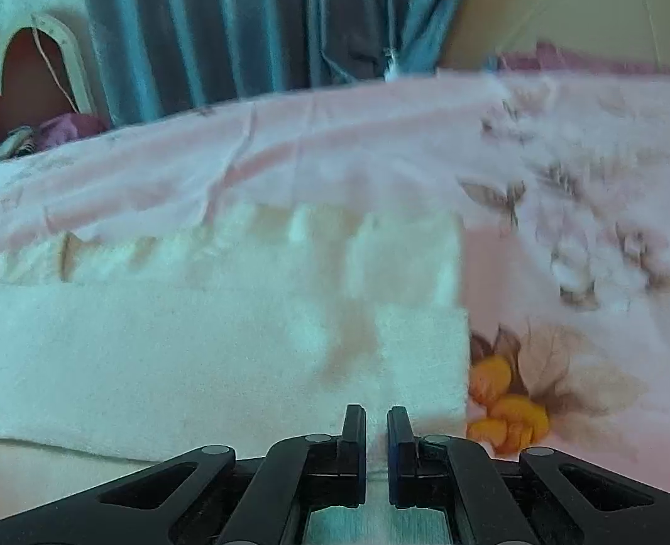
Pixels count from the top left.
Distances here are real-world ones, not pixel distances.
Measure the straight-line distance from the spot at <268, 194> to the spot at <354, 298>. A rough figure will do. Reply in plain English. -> Straight line: 5 in.
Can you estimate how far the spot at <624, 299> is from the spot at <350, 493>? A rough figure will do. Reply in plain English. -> That's roughly 8 in.
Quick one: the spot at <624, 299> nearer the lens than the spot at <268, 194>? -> yes
